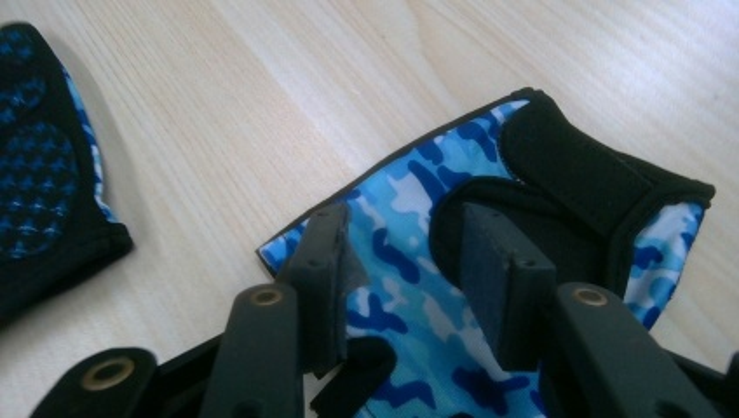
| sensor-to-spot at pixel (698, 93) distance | 0.147 m |
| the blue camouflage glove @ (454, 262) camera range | 0.108 m |
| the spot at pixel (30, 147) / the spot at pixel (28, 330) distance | 0.053 m |
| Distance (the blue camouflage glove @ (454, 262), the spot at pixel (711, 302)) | 0.084 m |
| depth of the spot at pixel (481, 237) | 0.084 m |
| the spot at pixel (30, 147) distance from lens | 0.113 m |
